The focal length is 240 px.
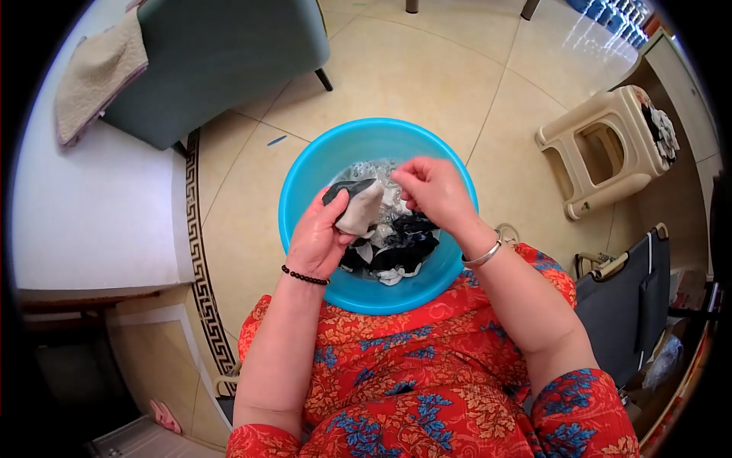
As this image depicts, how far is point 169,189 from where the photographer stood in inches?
28.48

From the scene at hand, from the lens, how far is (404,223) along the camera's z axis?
1.635 feet

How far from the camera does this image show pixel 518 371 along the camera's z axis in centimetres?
27.8

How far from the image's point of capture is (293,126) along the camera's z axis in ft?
2.663

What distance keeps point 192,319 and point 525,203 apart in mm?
1441

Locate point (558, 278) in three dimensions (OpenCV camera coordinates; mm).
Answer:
(279, 71, 264)

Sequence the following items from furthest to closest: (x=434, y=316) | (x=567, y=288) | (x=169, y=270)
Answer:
(x=169, y=270) > (x=434, y=316) > (x=567, y=288)

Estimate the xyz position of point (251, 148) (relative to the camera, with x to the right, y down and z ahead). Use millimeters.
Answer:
(-478, -328, 815)

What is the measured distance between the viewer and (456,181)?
248 mm

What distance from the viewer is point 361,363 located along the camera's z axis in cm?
39.4

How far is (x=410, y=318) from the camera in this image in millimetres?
381

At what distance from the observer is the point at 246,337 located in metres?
0.305

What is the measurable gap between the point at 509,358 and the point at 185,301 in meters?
1.182

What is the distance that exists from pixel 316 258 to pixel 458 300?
239 millimetres

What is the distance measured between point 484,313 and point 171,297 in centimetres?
125.4

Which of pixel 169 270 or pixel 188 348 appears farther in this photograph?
pixel 188 348

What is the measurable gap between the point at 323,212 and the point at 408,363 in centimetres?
29.2

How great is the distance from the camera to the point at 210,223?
2.634 feet

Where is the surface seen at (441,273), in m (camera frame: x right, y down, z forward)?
(0.123, 0.075, 0.396)

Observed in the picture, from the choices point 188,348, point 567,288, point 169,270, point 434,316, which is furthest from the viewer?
point 188,348

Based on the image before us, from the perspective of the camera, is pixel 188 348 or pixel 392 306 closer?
pixel 392 306

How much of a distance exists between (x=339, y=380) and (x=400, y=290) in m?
0.220
